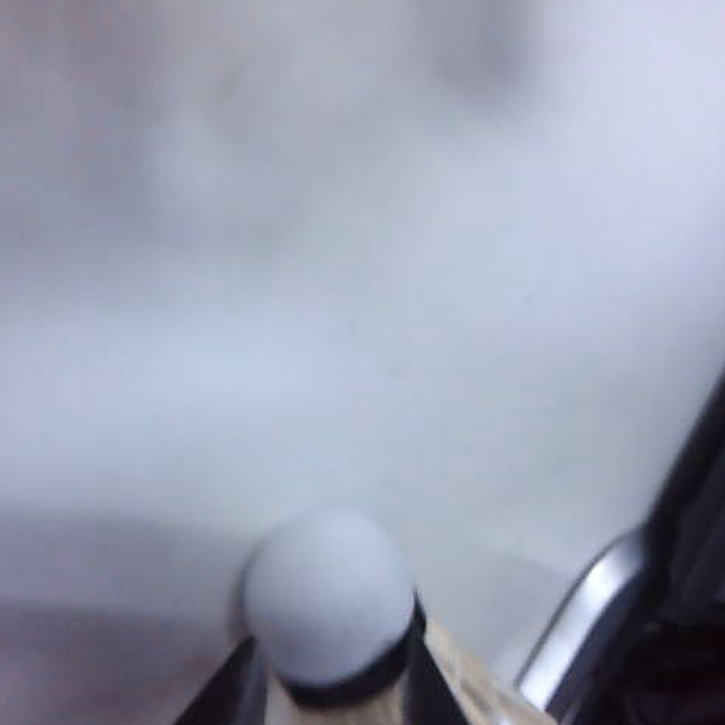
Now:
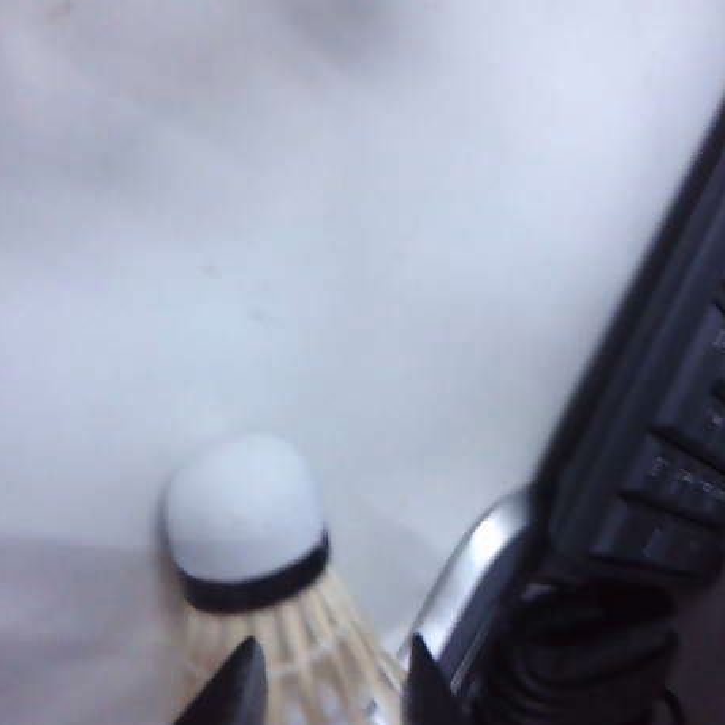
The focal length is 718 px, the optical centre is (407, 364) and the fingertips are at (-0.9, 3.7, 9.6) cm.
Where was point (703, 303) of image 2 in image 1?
out of view
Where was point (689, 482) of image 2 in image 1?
out of view
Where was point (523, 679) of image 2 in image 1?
out of view
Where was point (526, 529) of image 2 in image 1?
[643, 570]
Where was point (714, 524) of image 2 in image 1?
out of view
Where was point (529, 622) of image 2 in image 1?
[641, 667]
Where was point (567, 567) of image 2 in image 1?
[688, 613]
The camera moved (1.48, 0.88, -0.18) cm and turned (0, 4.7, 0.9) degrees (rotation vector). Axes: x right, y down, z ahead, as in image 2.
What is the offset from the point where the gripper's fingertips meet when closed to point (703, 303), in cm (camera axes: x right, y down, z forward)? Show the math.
Match in image 1: out of view, so can't triangulate
Estimated depth ≈ 18.7 cm
Right of the camera = (x − centre x) × depth ÷ focal length = (703 − 407) × 18.7 ÷ 718 = 7.7 cm
Down from the camera = (y − centre y) × depth ÷ focal length = (303 − 364) × 18.7 ÷ 718 = -1.6 cm
Offset = (right, down, depth) − fingertips = (7.7, -1.6, 18.7) − (-0.9, 3.7, 9.6) = (8.6, -5.3, 9.1) cm
If I closed now, would that point be between the fingertips? no
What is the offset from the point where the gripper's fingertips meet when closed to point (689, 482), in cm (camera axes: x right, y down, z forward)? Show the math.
Match in image 1: out of view, so can't triangulate
Estimated depth ≈ 21.5 cm
Right of the camera = (x − centre x) × depth ÷ focal length = (689 − 407) × 21.5 ÷ 718 = 8.4 cm
Down from the camera = (y − centre y) × depth ÷ focal length = (482 − 364) × 21.5 ÷ 718 = 3.5 cm
Offset = (right, down, depth) − fingertips = (8.4, 3.5, 21.5) − (-0.9, 3.7, 9.6) = (9.3, -0.2, 11.9) cm
If I closed now, would that point be between the fingertips? no
